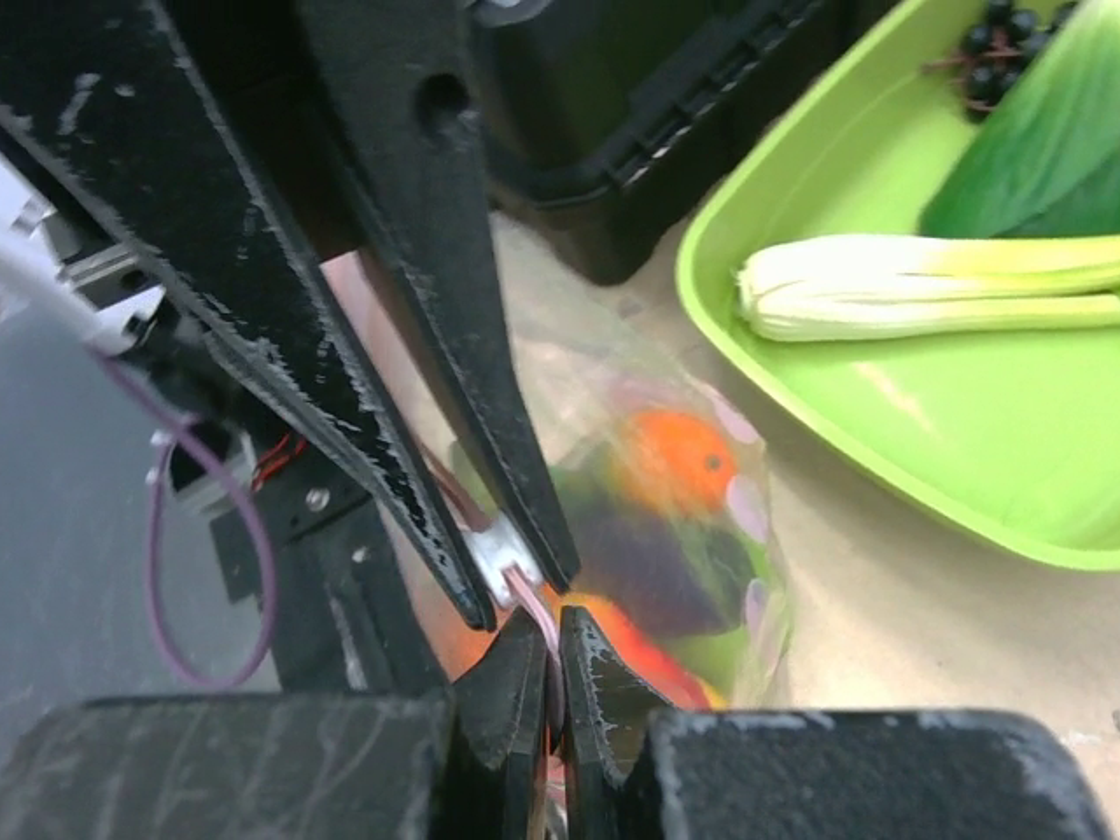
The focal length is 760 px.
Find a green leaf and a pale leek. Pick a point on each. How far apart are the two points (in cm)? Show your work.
Green leaf: at (1073, 158), depth: about 39.6 cm
Pale leek: at (1003, 280), depth: about 40.9 cm
Gap across the image: about 6.9 cm
Depth gap = 40.9 - 39.6 = 1.3 cm
Total distance = sqrt(gap across the image^2 + depth gap^2) = sqrt(6.9^2 + 1.3^2) = 7.0 cm
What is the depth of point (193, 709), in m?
0.03
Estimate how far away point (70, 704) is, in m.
0.49
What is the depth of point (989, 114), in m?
0.44
